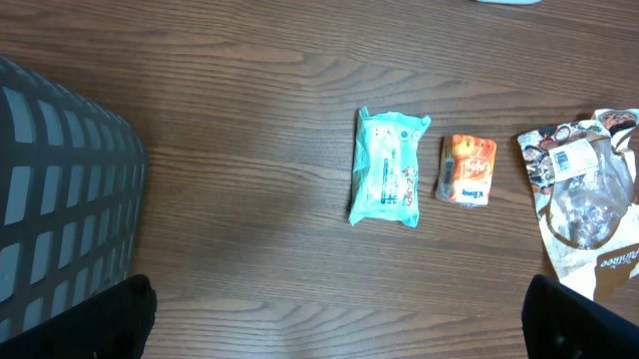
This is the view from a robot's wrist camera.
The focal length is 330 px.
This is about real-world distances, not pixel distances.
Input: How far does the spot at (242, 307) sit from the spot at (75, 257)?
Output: 20.5 cm
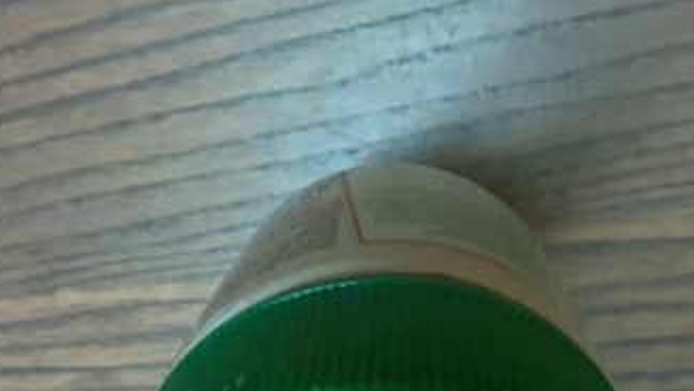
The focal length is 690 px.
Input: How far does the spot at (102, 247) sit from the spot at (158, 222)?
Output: 1.8 cm
